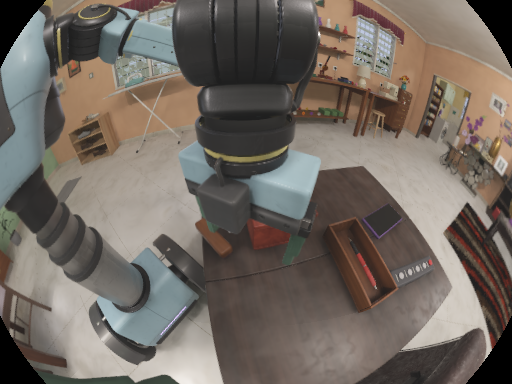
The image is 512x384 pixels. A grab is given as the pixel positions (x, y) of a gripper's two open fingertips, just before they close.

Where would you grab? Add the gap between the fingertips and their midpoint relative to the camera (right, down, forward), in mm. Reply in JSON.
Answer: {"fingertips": [[373, 209], [393, 231]], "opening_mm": 90, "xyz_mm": [353, 79, 380]}

